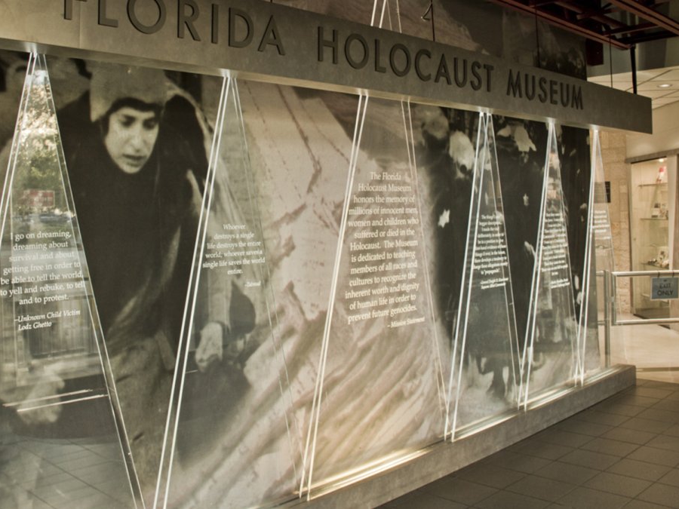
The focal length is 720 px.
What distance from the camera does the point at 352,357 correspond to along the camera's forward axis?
12.3 ft

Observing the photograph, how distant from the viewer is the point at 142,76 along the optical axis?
279cm

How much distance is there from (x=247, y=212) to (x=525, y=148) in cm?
277

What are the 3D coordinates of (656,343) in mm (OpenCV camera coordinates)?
(3799, 1068, 8788)

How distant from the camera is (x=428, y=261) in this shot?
167 inches

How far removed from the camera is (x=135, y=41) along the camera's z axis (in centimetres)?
247

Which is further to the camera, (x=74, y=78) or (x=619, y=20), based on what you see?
(x=619, y=20)

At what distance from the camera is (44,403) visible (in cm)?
246

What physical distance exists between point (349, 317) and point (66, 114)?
178 centimetres

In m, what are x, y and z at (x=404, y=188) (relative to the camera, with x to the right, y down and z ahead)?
(0.37, -0.37, 4.09)

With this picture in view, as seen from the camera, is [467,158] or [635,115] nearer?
[467,158]

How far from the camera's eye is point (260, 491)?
326 centimetres

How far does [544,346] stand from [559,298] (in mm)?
426

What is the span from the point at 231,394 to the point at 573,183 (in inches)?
149

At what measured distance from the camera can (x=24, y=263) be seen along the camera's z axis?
2417 mm

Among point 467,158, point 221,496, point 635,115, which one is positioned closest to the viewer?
point 221,496

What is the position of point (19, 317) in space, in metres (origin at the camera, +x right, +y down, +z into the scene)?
(-1.09, 0.21, 2.40)

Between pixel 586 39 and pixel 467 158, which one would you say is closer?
pixel 467 158

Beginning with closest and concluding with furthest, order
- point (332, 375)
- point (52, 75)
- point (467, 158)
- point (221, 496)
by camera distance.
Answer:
1. point (52, 75)
2. point (221, 496)
3. point (332, 375)
4. point (467, 158)

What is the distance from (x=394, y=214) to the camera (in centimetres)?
400

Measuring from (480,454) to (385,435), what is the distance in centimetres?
85

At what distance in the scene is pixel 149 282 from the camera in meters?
2.81

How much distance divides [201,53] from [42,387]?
134 cm
